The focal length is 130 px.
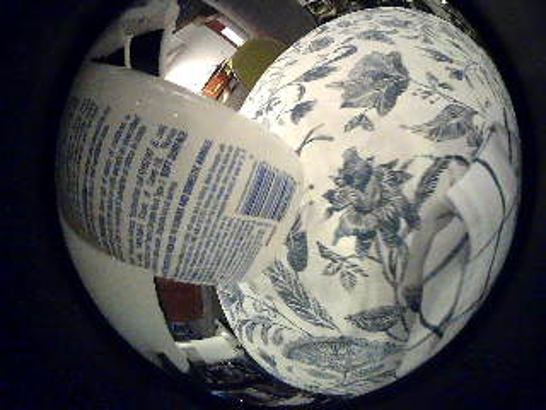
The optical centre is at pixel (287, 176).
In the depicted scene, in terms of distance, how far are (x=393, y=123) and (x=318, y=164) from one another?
0.256 feet

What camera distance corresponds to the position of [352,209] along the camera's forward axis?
90 mm

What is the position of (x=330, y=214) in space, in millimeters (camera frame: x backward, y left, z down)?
(-99, -34, 35)

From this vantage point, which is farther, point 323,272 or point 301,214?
point 301,214

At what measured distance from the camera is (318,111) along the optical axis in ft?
0.459

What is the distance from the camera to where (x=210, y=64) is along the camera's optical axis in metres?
3.097

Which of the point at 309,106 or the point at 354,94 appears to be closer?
the point at 354,94

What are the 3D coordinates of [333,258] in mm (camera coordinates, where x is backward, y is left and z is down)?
(-85, -35, 68)

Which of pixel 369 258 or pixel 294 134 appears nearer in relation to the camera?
pixel 369 258

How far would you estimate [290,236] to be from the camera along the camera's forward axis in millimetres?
114

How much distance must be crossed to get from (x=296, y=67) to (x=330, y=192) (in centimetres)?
23.6

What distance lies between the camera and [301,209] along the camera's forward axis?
116 millimetres

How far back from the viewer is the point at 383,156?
8.7cm

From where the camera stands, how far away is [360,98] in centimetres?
11.2

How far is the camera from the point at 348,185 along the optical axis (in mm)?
98

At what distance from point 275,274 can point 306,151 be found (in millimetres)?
131

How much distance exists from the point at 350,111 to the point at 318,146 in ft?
0.161

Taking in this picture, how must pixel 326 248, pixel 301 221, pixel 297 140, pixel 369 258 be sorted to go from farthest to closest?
pixel 297 140
pixel 301 221
pixel 326 248
pixel 369 258

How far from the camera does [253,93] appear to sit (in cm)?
27.2

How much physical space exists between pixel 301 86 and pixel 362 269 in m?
0.227

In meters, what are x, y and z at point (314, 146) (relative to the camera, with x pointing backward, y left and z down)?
(-0.129, -0.027, -0.026)

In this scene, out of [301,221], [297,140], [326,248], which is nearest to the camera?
[326,248]

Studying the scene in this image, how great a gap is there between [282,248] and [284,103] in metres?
0.190
